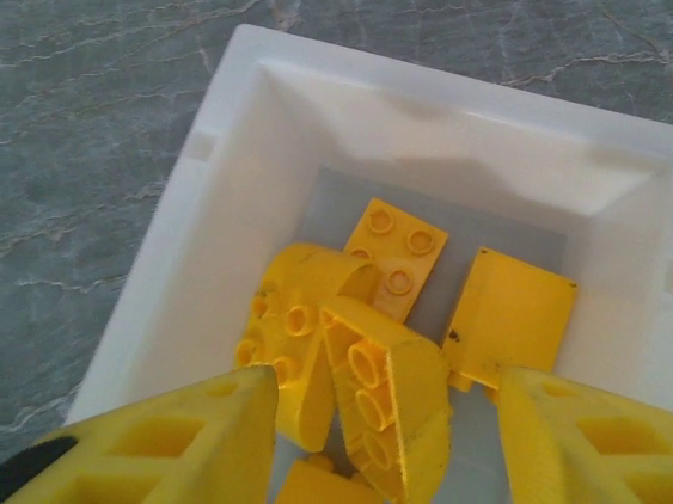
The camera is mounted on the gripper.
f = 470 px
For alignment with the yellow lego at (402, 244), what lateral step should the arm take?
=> Right by 0.2 inches.
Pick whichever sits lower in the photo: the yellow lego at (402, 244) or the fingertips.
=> The fingertips.
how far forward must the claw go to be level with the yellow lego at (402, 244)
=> 3.1 inches.
